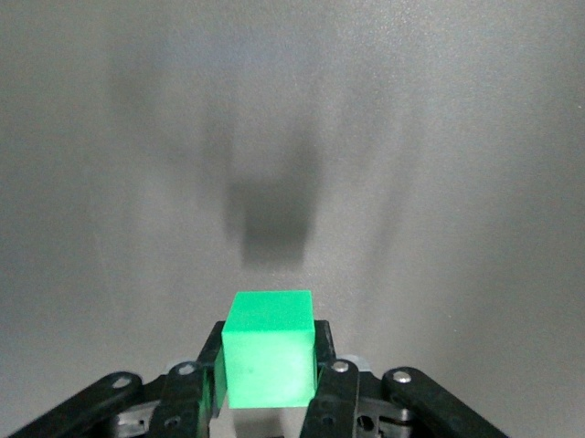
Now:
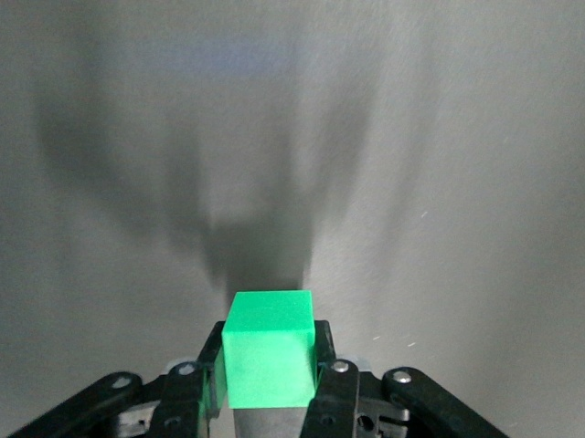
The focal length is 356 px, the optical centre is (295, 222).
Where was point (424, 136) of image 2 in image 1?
hidden
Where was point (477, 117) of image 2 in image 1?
hidden
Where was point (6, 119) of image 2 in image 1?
[46, 361]
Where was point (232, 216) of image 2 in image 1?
hidden
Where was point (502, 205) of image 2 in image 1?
hidden
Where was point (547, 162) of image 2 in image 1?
hidden
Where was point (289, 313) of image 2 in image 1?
moved
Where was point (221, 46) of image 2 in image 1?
[175, 333]
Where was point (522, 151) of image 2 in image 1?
hidden
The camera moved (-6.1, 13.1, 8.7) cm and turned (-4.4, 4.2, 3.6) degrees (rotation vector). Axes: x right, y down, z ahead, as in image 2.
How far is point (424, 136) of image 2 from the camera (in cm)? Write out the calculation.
Same point in image 1: hidden, so can't triangulate
Estimated depth ~ 16.1 cm
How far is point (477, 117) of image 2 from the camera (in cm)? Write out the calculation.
Same point in image 1: hidden, so can't triangulate
Estimated depth ~ 16.0 cm
